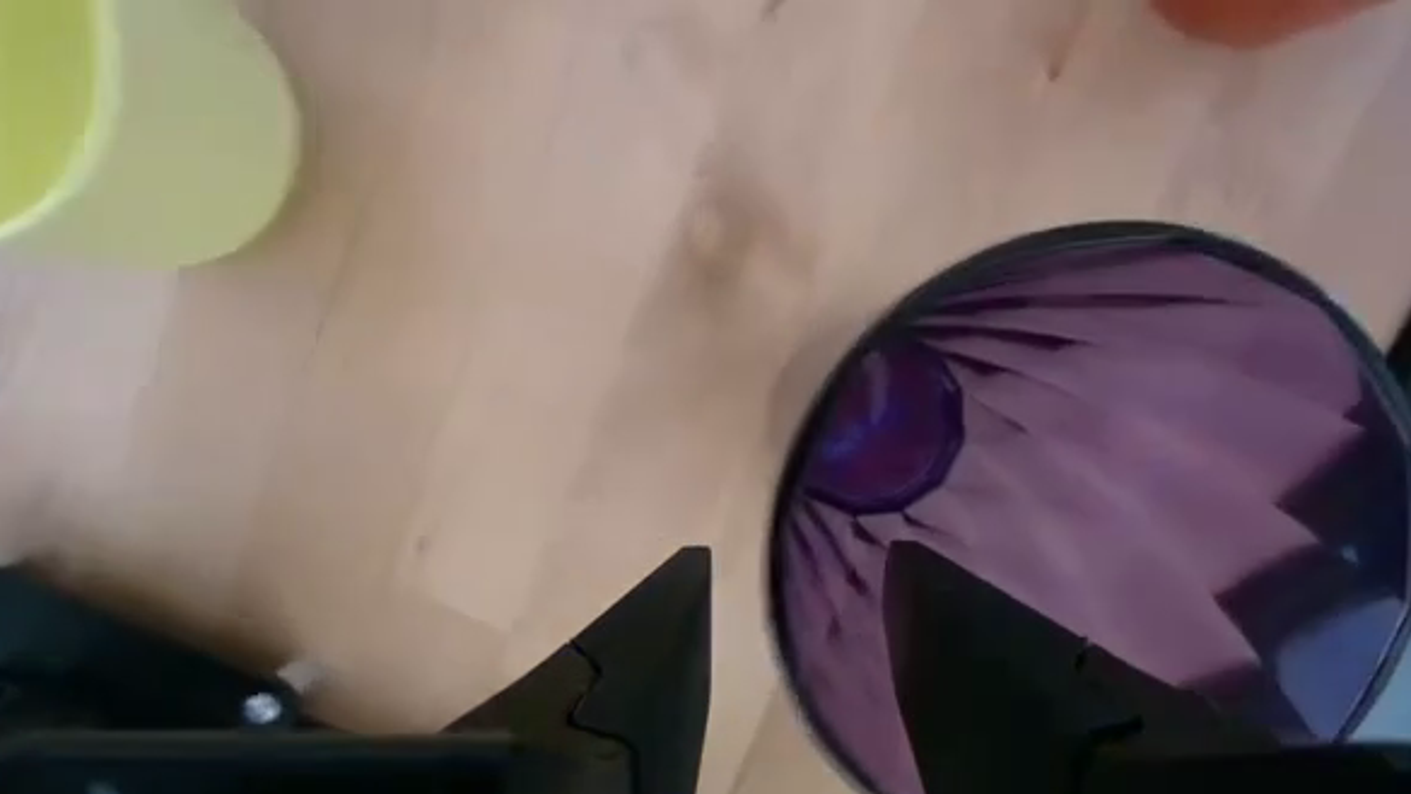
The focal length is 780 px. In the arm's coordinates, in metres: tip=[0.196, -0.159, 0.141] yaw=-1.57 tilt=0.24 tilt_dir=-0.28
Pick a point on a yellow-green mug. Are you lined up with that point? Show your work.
Yellow-green mug: at (114, 119)
Spot straight below the gripper: (711, 449)
Offset right in the image ≈ -0.122 m
Offset up in the image ≈ 0.077 m
Image right, in the arm's axes = (cos(yaw), sin(yaw)) = (cos(-1.57), sin(-1.57)) = (0.001, -1.000)
Image up, in the arm's axes = (-sin(yaw), cos(yaw)) = (1.000, 0.001)
Move = offset right × image right + offset up × image up = -0.122 × (0.001, -1.000) + 0.077 × (1.000, 0.001) = (0.077, 0.122) m
Target = tip + move = (0.196, -0.159) + (0.077, 0.122) = (0.273, -0.037) m
Length of the move = √(0.077² + 0.122²) = 0.144 m
Lined up (within 0.02 m)? 0.144 ≥ 0.02, so no
